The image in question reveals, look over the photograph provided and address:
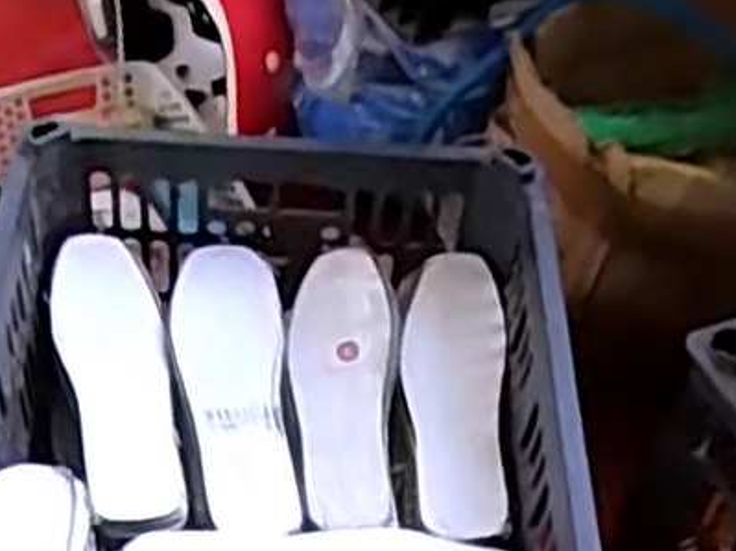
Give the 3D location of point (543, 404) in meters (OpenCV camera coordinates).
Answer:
(0.102, 0.077, 0.788)

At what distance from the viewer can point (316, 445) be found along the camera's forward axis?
2.704 feet

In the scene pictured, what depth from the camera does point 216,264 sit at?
920 mm

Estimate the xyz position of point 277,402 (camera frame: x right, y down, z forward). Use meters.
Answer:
(-0.059, 0.082, 0.841)

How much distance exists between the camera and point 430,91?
3.443ft

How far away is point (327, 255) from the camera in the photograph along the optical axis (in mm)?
917

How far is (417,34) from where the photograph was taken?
3.176 ft

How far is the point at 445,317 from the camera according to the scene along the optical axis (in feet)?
2.952

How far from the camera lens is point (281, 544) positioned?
2.469ft

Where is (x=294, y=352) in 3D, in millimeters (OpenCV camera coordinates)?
(-49, 52, 868)

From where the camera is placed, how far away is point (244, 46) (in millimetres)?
1247

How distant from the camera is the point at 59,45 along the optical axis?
54.19 inches
